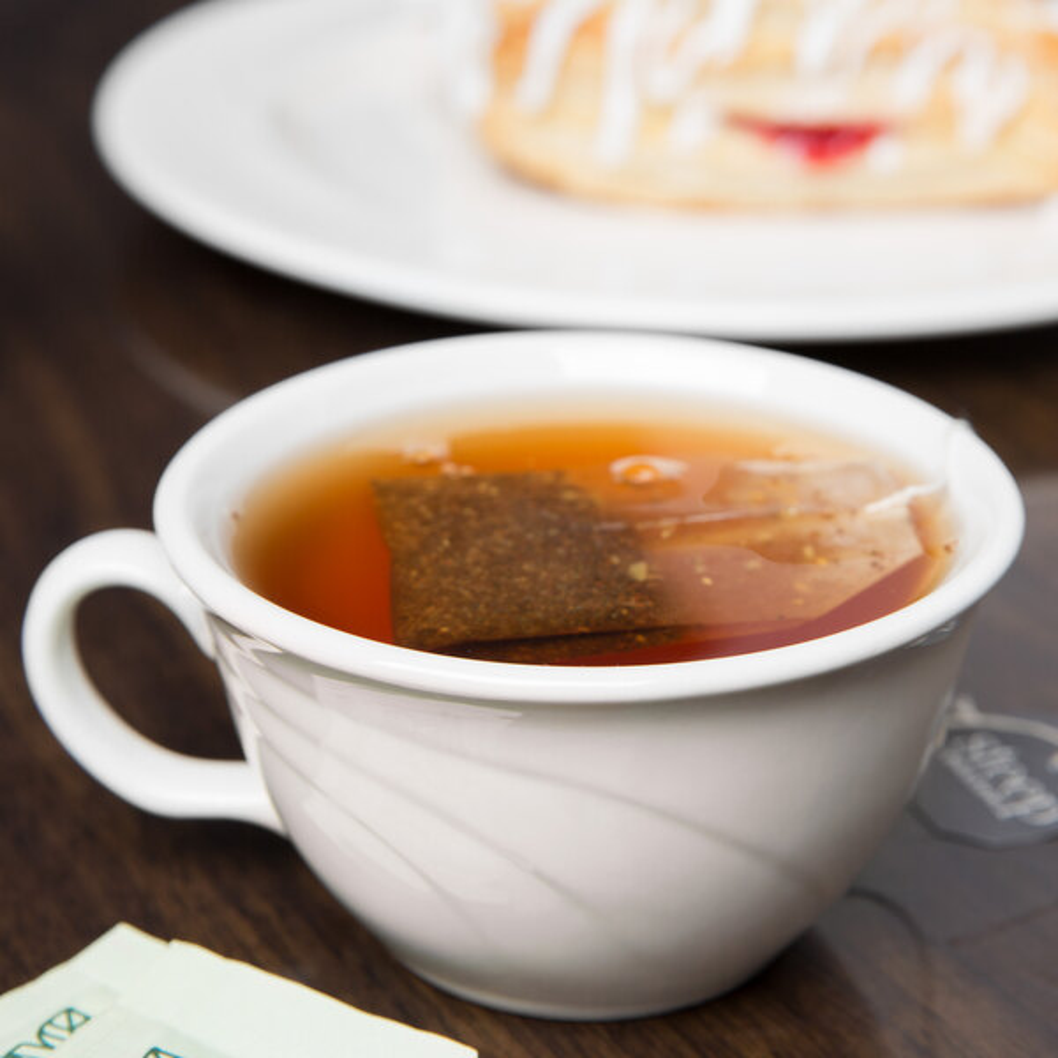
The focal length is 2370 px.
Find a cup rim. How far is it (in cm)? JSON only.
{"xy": [563, 678], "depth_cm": 23.1}
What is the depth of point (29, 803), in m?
0.30
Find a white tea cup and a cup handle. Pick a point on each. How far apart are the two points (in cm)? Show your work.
White tea cup: at (538, 755), depth ≈ 23.8 cm
Cup handle: at (94, 713), depth ≈ 28.5 cm
Difference across the image ≈ 5.3 cm
Depth difference = 28.5 - 23.8 = 4.7 cm
Total distance = √(difference across the image² + depth difference²) = √(5.3² + 4.7²) = 7.1 cm
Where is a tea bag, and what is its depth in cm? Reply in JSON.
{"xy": [633, 561], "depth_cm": 26.9}
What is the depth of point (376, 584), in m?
0.27
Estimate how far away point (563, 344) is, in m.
0.31
